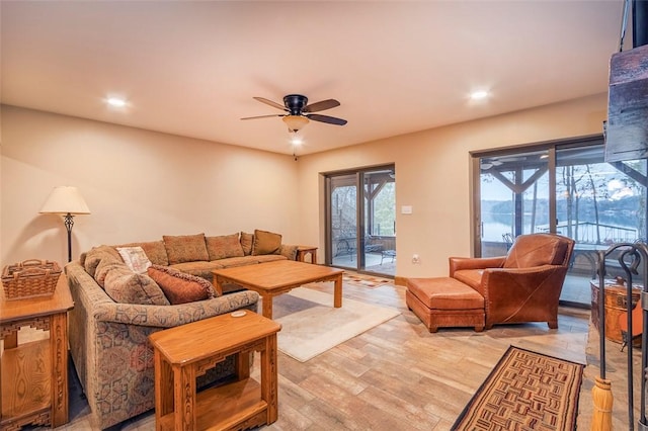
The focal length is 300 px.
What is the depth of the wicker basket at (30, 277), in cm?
183.9
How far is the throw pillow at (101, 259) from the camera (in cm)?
251.4
